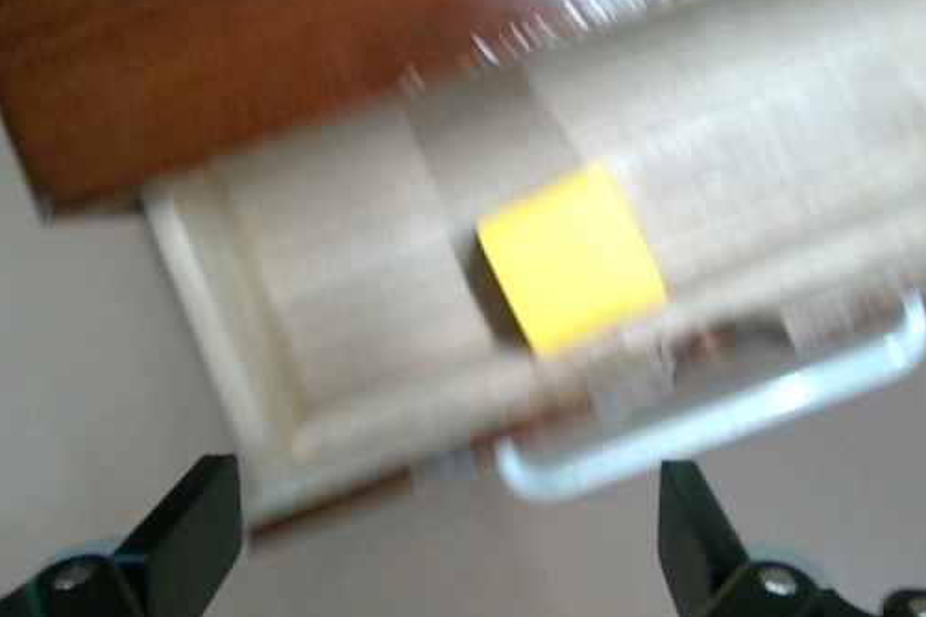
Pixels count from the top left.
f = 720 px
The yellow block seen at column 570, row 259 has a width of 57 mm.
